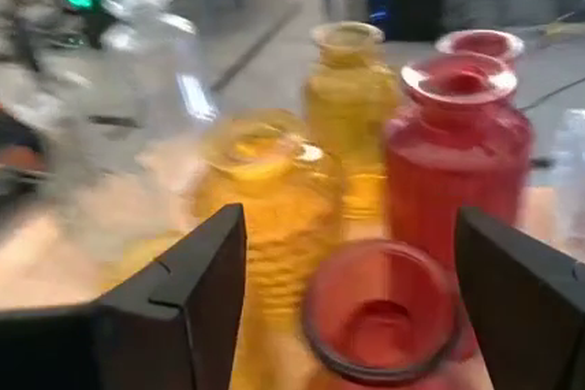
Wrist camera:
(1) Suppose a pointer is wrongly resting on the red vase located at (458, 138) instead of the yellow vase located at (351, 89). To fix it, should it slide left or right in the picture?
Solution: Left.
(2) If a bug swapped left and right in a detector, which object would it wrongly call the left one, the red vase located at (458, 138) or the yellow vase located at (351, 89)?
Solution: The red vase.
(3) Suppose the red vase located at (458, 138) and the yellow vase located at (351, 89) were aligned directly in front of the lens, one behind the other. Which would be hidden, the yellow vase located at (351, 89) or the red vase located at (458, 138)?
Solution: The yellow vase.
